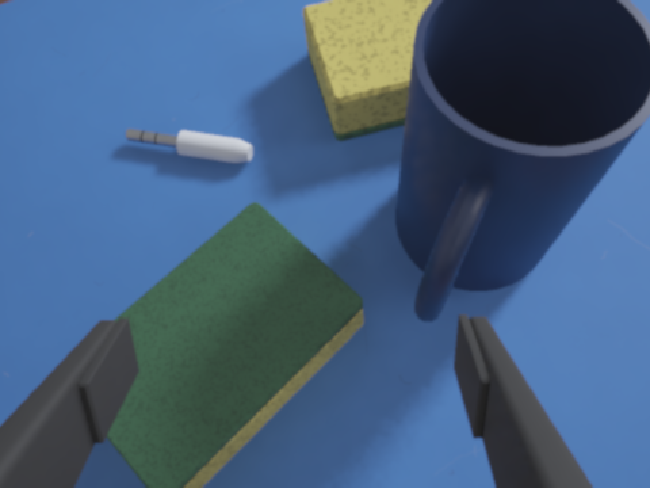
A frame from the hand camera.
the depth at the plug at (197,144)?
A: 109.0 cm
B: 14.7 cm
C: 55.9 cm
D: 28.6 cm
D

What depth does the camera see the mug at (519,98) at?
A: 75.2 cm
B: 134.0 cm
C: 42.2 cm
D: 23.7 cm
D

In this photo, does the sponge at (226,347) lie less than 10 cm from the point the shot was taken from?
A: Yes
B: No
B

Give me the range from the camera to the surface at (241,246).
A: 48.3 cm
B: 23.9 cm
B

